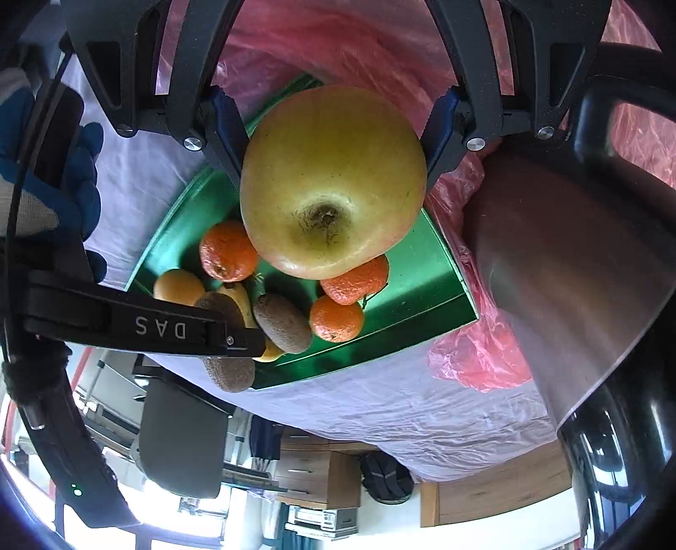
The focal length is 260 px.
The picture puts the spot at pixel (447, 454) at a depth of 33in.
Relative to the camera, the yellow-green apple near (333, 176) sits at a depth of 3in.
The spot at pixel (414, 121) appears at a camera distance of 4in.
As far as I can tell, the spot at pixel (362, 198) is 3in from the camera.
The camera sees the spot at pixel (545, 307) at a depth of 3in.
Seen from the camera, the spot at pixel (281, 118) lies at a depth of 3in.
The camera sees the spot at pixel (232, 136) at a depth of 3in.
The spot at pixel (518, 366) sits 8in from the camera.
